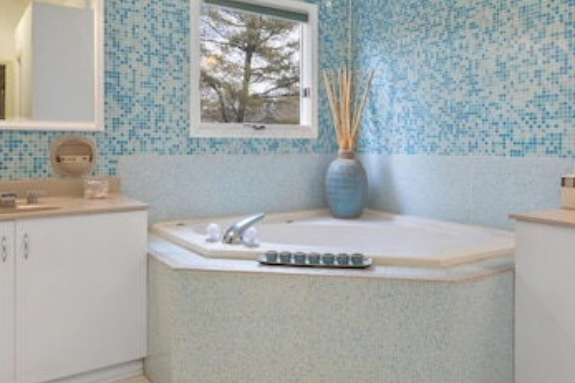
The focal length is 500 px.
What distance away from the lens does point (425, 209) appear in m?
3.15

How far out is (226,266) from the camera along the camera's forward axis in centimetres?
209

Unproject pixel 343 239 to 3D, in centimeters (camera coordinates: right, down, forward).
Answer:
(35, 28, 310)

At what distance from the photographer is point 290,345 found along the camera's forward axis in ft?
6.64

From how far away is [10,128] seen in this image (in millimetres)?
2448

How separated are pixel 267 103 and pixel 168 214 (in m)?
1.04

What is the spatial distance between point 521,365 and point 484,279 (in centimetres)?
42

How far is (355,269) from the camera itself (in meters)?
2.00

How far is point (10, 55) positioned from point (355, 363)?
2.14 meters

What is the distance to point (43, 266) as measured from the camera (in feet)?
7.08

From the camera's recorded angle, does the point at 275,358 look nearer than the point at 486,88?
Yes

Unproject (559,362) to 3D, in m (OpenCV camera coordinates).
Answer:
(1.03, 0.64, 1.96)

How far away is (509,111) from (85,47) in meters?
2.29

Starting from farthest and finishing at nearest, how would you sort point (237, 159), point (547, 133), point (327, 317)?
point (237, 159) → point (547, 133) → point (327, 317)

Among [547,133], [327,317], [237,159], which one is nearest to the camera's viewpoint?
[327,317]

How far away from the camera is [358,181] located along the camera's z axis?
3273 mm

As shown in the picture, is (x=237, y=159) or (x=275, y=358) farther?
(x=237, y=159)

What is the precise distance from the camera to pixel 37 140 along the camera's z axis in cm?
254

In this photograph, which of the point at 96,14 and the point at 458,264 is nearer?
the point at 458,264

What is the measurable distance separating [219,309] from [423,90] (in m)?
1.88

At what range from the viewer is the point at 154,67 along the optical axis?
2835 millimetres

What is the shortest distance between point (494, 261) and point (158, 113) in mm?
1937

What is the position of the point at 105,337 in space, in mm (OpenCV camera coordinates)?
(-827, 651, 2354)
